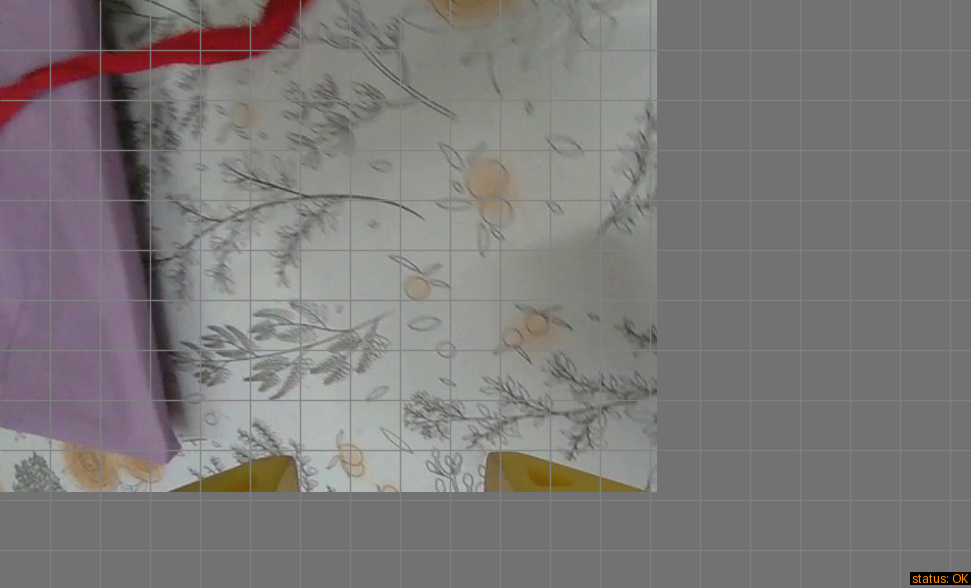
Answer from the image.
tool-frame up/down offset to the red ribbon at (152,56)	up by 5.5 centimetres
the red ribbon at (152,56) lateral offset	left by 8.7 centimetres
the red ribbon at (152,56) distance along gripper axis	15.3 centimetres
